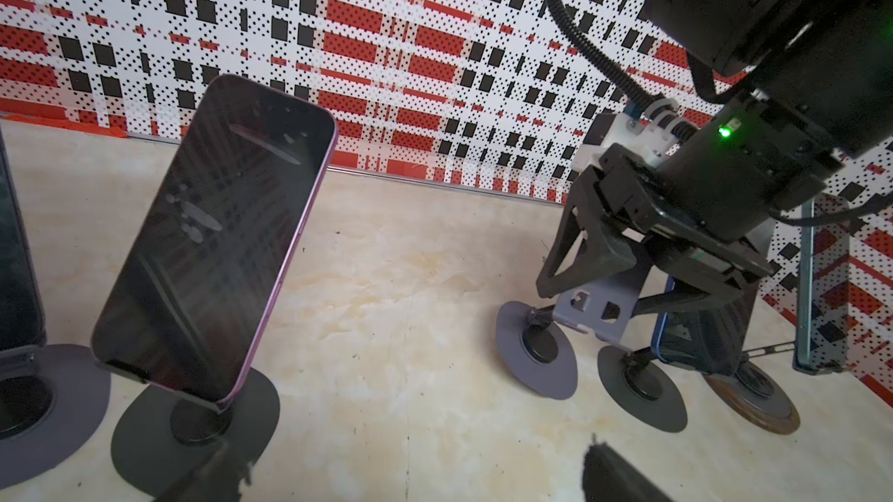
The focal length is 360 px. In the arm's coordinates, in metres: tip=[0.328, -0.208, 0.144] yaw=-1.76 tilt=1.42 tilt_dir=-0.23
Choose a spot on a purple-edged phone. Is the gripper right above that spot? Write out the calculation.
Purple-edged phone: pixel (191, 301)
Spot straight below the gripper: below the image
Gap right in the image ≈ -0.094 m
Gap up in the image ≈ 0.084 m
Image right, in the arm's axes = (cos(yaw), sin(yaw)) = (cos(-1.76), sin(-1.76)) = (-0.188, -0.982)
Image up, in the arm's axes = (-sin(yaw), cos(yaw)) = (0.982, -0.188)
Move = gap right × image right + gap up × image up = -0.094 × (-0.188, -0.982) + 0.084 × (0.982, -0.188) = (0.100, 0.077) m
Target = tip + move = (0.328, -0.208) + (0.100, 0.077) = (0.428, -0.131) m
Distance to move = √(0.100² + 0.077²) = 0.126 m
Lined up (within 0.02 m)? 0.126 ≥ 0.02, so no
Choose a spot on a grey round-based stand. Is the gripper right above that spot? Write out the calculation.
Grey round-based stand: pixel (151, 459)
Spot straight below the gripper: below the image
Gap right in the image ≈ -0.110 m
Gap up in the image ≈ 0.057 m
Image right, in the arm's axes = (cos(yaw), sin(yaw)) = (cos(-1.76), sin(-1.76)) = (-0.188, -0.982)
Image up, in the arm's axes = (-sin(yaw), cos(yaw)) = (0.982, -0.188)
Move = gap right × image right + gap up × image up = -0.110 × (-0.188, -0.982) + 0.057 × (0.982, -0.188) = (0.077, 0.097) m
Target = tip + move = (0.328, -0.208) + (0.077, 0.097) = (0.405, -0.111) m
Distance to move = √(0.077² + 0.097²) = 0.124 m
Lined up (within 0.02 m)? 0.124 ≥ 0.02, so no
